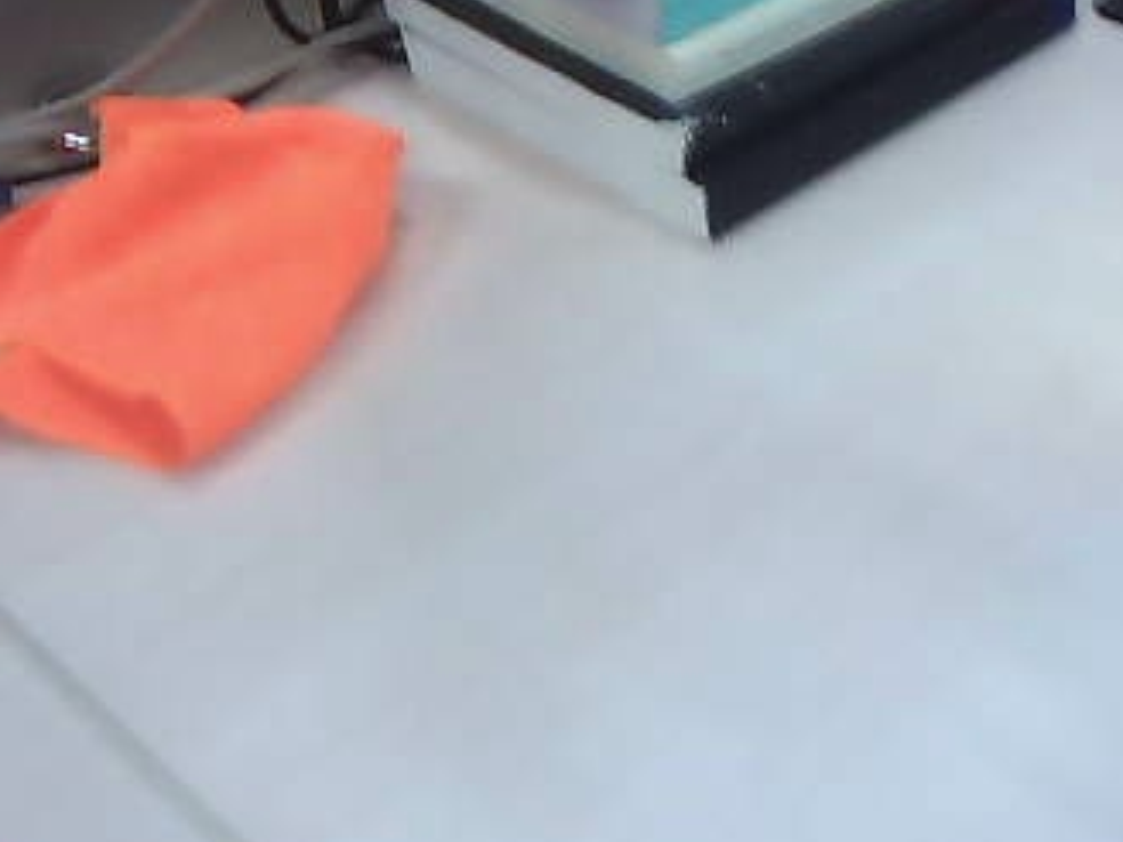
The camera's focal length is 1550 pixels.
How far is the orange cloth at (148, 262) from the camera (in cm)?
65.1
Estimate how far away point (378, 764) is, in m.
0.481
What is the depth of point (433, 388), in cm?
61.5
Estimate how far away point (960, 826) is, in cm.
47.0
